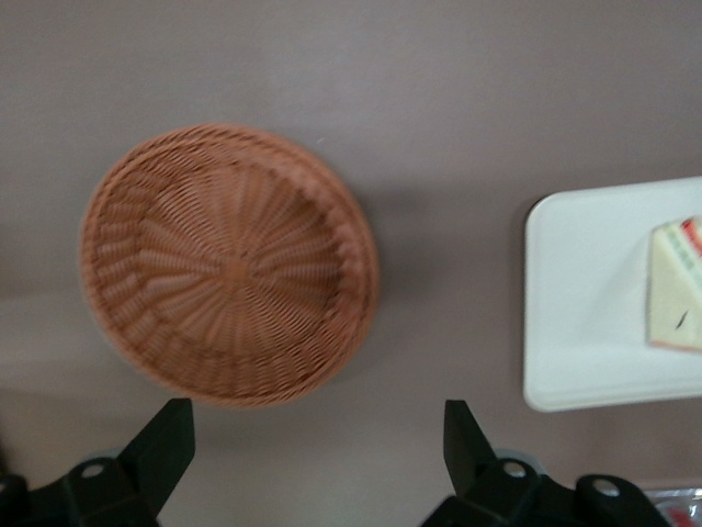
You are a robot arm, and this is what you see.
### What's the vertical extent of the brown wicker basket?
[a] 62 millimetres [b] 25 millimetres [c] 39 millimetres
a

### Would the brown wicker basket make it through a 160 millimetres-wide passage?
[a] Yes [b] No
b

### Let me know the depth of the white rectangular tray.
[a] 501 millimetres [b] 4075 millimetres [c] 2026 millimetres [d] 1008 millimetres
a

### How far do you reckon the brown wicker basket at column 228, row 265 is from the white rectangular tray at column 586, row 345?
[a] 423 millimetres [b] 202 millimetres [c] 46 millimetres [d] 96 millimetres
a

